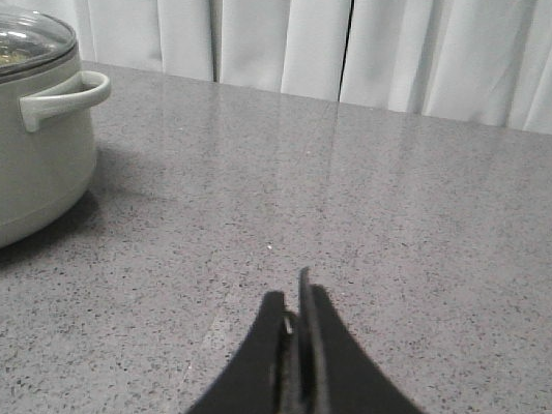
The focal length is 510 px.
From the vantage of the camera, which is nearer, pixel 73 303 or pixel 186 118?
pixel 73 303

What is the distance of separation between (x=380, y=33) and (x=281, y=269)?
44.2 centimetres

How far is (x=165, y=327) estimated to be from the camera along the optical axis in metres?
0.338

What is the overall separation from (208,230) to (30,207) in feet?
0.448

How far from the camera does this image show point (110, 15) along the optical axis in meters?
0.787

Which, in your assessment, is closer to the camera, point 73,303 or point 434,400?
point 434,400

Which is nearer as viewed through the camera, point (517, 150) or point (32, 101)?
point (32, 101)

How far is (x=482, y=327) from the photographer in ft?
1.179

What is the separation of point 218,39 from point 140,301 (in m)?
0.535

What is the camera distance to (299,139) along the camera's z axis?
2.064 ft

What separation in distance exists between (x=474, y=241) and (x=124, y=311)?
30.0 cm

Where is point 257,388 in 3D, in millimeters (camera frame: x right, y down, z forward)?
(-3, 27, 76)

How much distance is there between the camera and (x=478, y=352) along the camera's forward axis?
0.338 meters

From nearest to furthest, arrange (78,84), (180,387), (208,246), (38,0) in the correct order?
1. (180,387)
2. (78,84)
3. (208,246)
4. (38,0)

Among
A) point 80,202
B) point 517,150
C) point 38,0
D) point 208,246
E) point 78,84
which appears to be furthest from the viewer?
point 38,0

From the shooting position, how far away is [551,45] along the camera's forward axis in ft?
2.140

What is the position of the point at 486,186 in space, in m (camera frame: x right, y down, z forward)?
(0.228, -0.022, 0.551)

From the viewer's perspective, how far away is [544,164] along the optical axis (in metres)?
0.616

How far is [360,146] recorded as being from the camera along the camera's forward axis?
0.621m

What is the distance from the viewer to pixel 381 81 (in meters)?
0.736

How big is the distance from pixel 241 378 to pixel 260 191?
0.427m

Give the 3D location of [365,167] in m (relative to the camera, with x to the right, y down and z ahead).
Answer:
(0.101, -0.045, 0.572)

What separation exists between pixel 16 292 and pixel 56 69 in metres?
0.156
